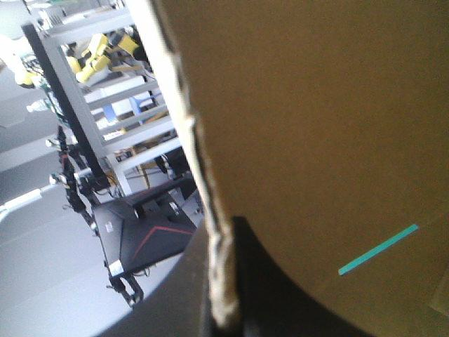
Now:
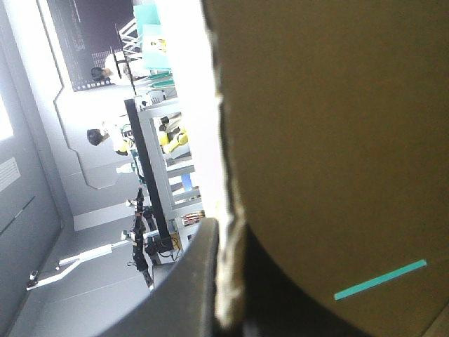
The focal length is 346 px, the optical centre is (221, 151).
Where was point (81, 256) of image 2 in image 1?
[7, 206]
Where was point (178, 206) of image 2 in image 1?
[109, 142]
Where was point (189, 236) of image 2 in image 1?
[126, 172]
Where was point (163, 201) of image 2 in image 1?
[91, 139]
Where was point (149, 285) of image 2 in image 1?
[89, 224]
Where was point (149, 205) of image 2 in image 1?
[74, 143]
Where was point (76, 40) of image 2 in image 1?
out of view
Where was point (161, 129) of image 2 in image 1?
[68, 54]
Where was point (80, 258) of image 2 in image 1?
[7, 207]
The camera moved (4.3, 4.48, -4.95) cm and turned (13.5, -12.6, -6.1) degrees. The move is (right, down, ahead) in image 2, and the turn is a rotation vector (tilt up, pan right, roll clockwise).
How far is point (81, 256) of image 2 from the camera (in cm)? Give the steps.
In image 1: (7, 206)
Lens distortion: small
Without the rotation = (7, 206) rotated by (-13.5, 12.6, 6.1) degrees = (84, 265)
Disparity in y = 265 - 256 = 9 px, too small to triangulate
Depth by eye: about 236.6 cm
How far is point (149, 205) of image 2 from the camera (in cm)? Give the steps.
In image 1: (74, 143)
Lens distortion: small
Without the rotation = (74, 143) rotated by (-13.5, 12.6, 6.1) degrees = (153, 213)
Disparity in y = 213 - 205 = 8 px, too small to triangulate
Depth by eye: about 263.8 cm
